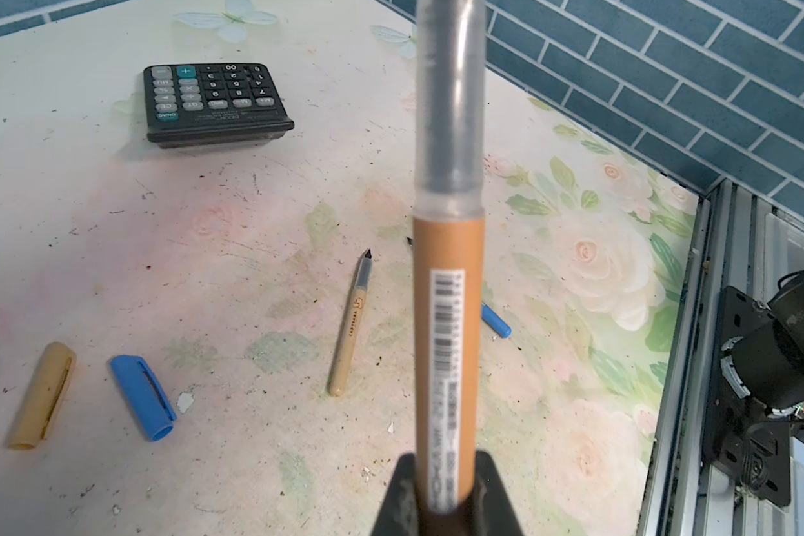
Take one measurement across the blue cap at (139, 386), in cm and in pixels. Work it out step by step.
Actual size ~ 5.9 cm
Edge pixels: (123, 355), (165, 436)
Size in the image = sqrt((165 - 123)**2 + (436 - 355)**2) = 91 px
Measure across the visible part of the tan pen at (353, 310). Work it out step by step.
Actual size ~ 11.9 cm
Edge pixels: (334, 396), (368, 249)
Size in the image = sqrt((368 - 334)**2 + (396 - 249)**2) = 151 px
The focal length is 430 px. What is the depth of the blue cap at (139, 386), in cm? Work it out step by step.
Depth = focal length * actual size / size in the image = 430 * 5.9 / 91 = 27.9 cm
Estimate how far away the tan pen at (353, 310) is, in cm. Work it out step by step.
Depth = focal length * actual size / size in the image = 430 * 11.9 / 151 = 33.9 cm
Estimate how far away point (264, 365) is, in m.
0.315
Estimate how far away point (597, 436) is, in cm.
34.9
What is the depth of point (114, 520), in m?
0.245
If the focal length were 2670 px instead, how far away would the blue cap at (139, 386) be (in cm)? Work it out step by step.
Depth = focal length * actual size / size in the image = 2670 * 5.9 / 91 = 173.1 cm
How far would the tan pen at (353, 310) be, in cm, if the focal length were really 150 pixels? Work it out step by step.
Depth = focal length * actual size / size in the image = 150 * 11.9 / 151 = 11.8 cm
